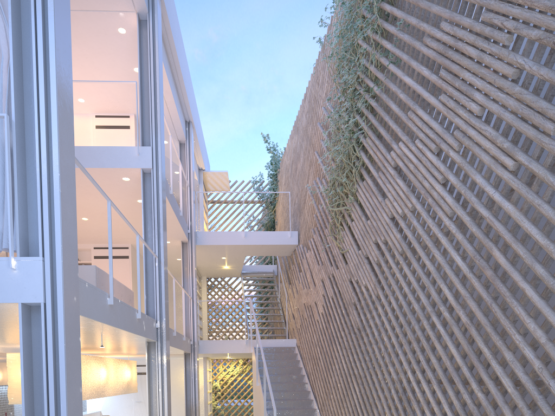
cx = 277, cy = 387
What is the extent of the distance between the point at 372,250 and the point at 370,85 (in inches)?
42.3

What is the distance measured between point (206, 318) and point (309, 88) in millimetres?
3535

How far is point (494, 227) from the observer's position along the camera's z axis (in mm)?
1749

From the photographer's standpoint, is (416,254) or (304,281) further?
(304,281)

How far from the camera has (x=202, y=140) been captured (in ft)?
20.3

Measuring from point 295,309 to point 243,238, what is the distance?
3.53 ft

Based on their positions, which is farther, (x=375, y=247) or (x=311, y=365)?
(x=311, y=365)

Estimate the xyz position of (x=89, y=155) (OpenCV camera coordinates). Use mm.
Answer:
(-1433, -1771, 3402)

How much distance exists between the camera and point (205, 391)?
6.55 metres

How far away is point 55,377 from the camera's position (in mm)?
1640

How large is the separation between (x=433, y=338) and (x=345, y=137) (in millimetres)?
1886

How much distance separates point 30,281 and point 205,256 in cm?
459

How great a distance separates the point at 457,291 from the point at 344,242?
1.65m

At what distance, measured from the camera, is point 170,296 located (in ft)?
23.6

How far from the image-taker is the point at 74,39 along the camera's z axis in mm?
3655

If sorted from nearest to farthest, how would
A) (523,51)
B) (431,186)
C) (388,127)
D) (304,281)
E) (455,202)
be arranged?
1. (523,51)
2. (455,202)
3. (431,186)
4. (388,127)
5. (304,281)

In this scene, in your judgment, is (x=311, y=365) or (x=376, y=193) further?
(x=311, y=365)

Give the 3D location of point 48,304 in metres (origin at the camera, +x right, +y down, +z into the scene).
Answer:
(-0.83, -0.30, 1.62)

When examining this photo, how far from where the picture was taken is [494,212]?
6.03 ft

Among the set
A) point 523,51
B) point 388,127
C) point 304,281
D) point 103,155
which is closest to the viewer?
point 523,51

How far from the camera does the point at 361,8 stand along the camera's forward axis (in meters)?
3.10

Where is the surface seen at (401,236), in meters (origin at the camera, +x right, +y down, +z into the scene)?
(0.72, -0.87, 2.59)

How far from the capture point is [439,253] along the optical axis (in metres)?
2.17
